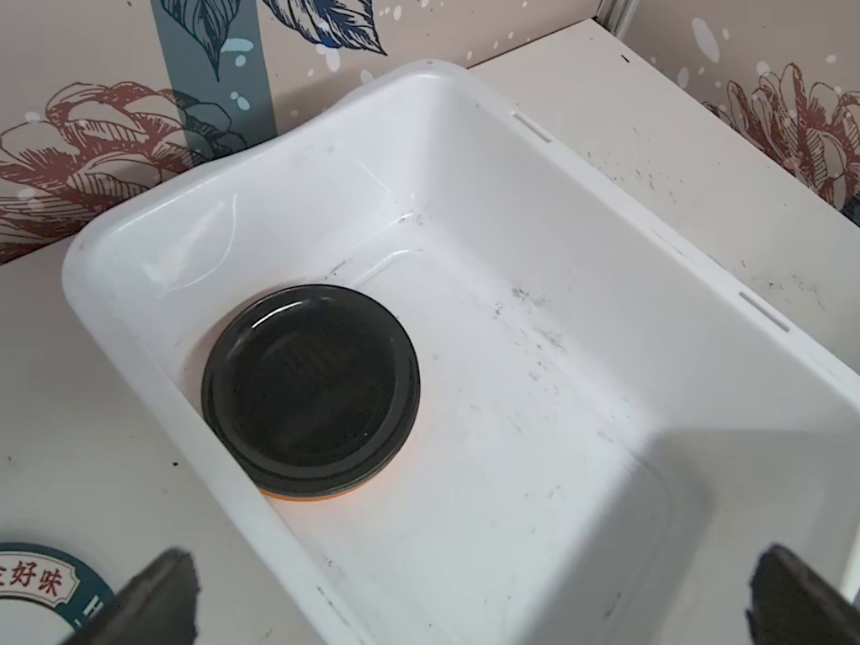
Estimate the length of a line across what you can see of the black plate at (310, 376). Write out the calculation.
Actual size ≈ 15.2 cm
Edges: (248, 304), (380, 470)
Size in the image = √((380 - 248)² + (470 - 304)²) = 212 px
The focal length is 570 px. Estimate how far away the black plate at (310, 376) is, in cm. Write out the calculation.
Depth = focal length · actual size / size in the image = 570 · 15.2 / 212 = 40.9 cm
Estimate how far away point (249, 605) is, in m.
0.353
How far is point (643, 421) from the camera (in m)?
0.474
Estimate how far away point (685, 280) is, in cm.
39.8
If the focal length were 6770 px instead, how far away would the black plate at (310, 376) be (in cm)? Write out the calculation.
Depth = focal length · actual size / size in the image = 6770 · 15.2 / 212 = 485.4 cm
